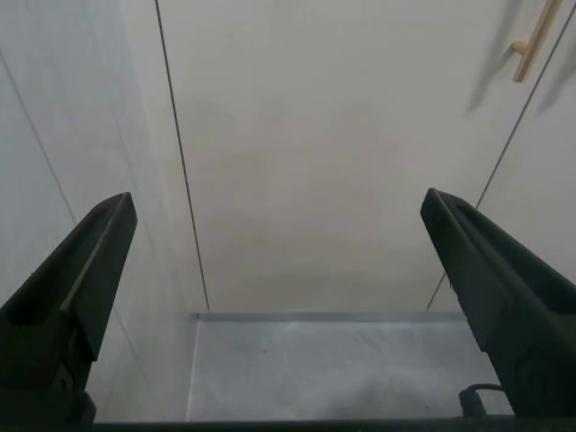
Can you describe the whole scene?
The camera faces pale, flat cabinet doors, with a gold-coloured bar handle near the top right and a light marbled surface on the left. Below the doors is a plain grey surface. Two dark gripper fingers reach in from the left and right edges, and nothing is held between them.

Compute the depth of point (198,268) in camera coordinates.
64.5 cm.

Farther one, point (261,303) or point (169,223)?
Point (261,303).

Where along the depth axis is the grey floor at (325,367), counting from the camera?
72.9 cm.

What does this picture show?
It shows a dark two-fingered gripper in front of pale cabinet doors, above a grey surface.

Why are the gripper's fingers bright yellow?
They aren't yellow; the gripper's fingers are black or very dark.

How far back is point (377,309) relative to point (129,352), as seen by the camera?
35.7 cm.

